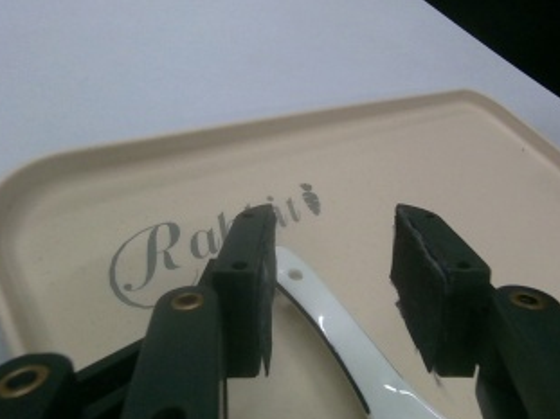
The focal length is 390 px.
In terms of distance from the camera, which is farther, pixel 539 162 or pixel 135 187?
pixel 539 162

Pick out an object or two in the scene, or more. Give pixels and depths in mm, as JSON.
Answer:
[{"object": "handle", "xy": [325, 315], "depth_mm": 142}]

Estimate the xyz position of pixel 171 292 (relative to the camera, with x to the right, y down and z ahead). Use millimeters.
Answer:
(-20, 15, 72)

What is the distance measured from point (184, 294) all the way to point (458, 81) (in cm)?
38.9

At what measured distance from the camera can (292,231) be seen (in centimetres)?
17.1

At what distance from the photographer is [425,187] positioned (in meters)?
0.23

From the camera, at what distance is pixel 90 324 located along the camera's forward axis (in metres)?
0.12

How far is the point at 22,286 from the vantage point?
4.69 inches

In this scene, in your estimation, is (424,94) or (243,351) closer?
(243,351)

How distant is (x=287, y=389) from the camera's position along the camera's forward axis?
0.12m

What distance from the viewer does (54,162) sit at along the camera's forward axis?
143 mm

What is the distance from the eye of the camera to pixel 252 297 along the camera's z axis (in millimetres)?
73

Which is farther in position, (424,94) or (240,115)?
(424,94)

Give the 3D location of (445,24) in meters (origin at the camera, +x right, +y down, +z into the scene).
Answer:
(0.221, -0.247, 0.510)

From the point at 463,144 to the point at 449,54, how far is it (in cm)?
19.4

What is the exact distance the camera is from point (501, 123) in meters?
0.34

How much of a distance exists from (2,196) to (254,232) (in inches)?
3.63

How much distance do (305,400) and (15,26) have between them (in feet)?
0.74
